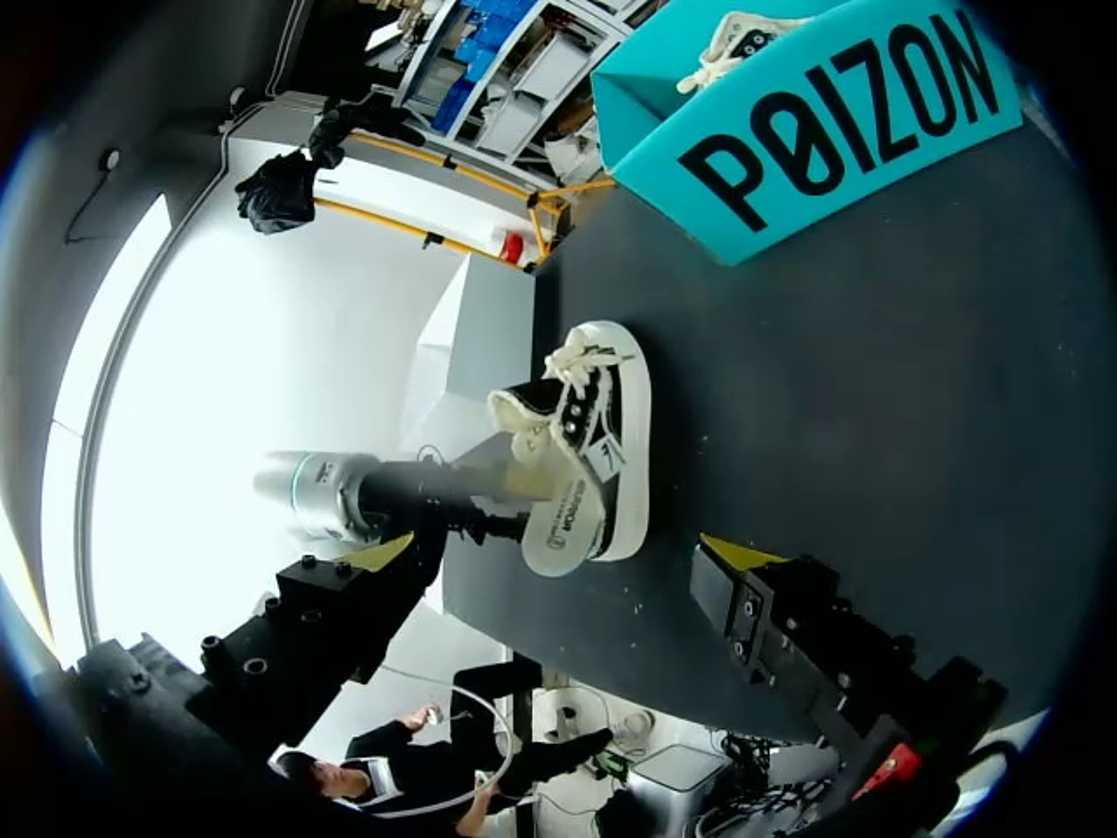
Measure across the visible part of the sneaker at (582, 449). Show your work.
Real size ≈ 19.2 cm
Edge pixels: (560, 350), (607, 560)
Size in the image = √((607 - 560)² + (560 - 350)²) = 215 px
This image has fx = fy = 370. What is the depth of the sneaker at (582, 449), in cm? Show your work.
Depth = focal length × real size / size in the image = 370 × 19.2 / 215 = 33.0 cm
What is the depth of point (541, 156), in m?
2.216
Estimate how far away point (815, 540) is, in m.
0.195
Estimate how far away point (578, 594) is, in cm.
38.7
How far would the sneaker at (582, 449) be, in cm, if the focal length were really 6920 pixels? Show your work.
Depth = focal length × real size / size in the image = 6920 × 19.2 / 215 = 618.0 cm
